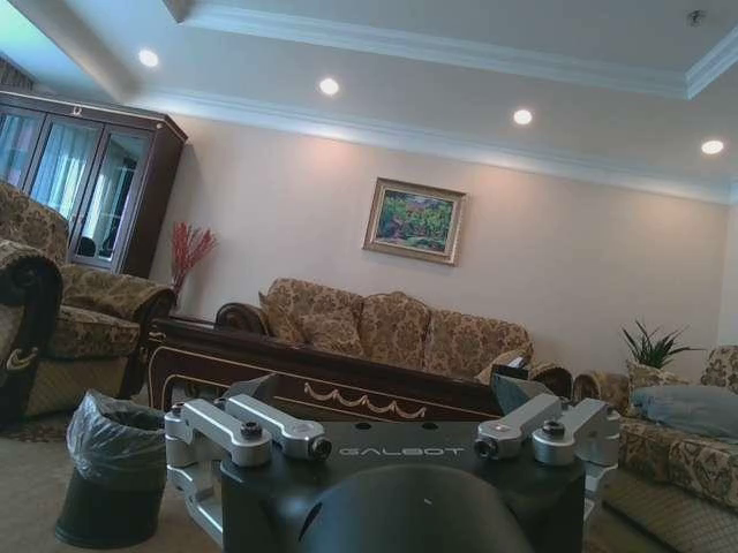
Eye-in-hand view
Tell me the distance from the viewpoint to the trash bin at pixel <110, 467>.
About 3.3 feet.
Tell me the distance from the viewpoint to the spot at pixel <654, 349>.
About 10.5 feet.
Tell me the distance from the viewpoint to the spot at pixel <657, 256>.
About 11.9 feet.
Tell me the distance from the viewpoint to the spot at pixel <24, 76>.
About 13.0 feet.
